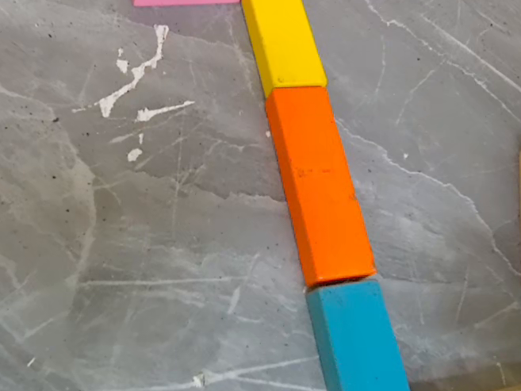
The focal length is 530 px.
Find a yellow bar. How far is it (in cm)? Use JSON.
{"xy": [289, 64], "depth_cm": 27.1}
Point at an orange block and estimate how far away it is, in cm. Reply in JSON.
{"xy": [305, 133], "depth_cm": 25.5}
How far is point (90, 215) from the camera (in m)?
0.229
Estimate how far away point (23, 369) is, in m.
0.198
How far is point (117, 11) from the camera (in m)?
0.278
